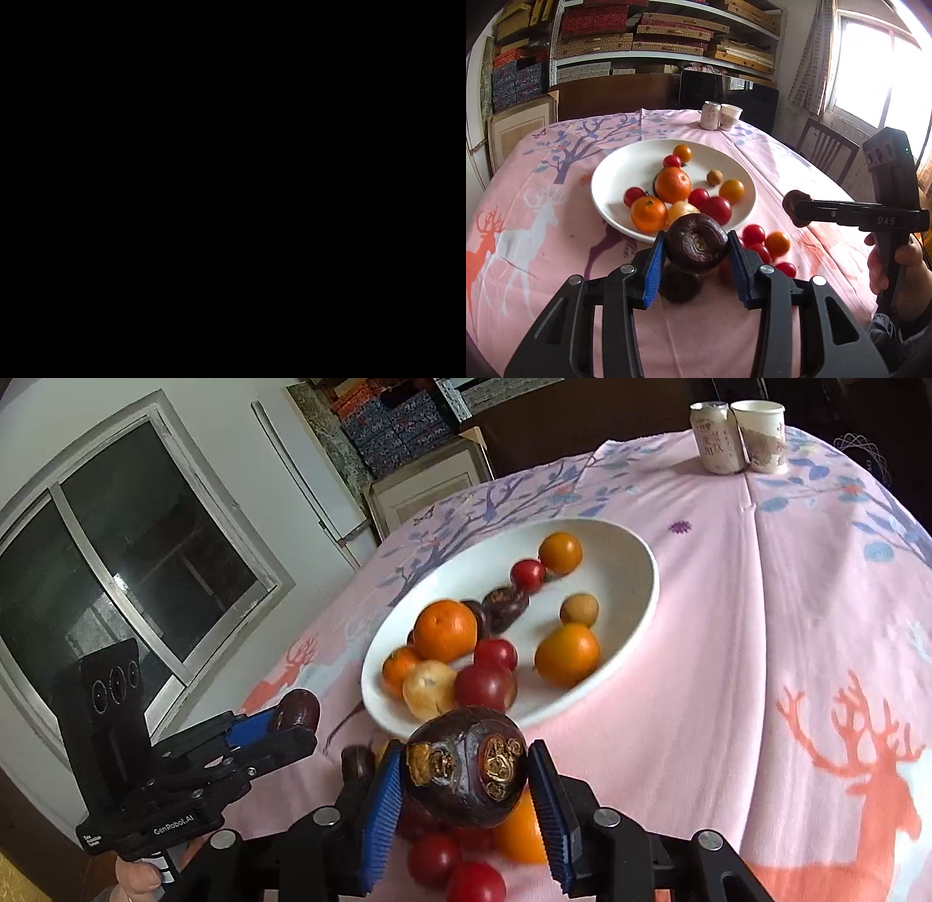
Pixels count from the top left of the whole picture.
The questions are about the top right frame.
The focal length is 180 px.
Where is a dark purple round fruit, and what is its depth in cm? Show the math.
Pixel: (696, 243)
Opposite edges: (672, 263), (719, 224)
Size in pixels = sqrt((719 - 672)^2 + (263 - 224)^2) = 61 px
True size: about 3.9 cm
Distance = focal length * true size / size in pixels = 180 * 3.9 / 61 = 11.5 cm
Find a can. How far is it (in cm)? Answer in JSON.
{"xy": [712, 119], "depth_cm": 55.1}
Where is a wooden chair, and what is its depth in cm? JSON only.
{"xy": [827, 148], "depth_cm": 78.1}
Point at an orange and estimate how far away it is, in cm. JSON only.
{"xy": [778, 244], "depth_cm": 19.8}
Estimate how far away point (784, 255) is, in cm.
21.6
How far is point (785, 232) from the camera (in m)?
0.251
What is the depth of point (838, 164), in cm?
74.3
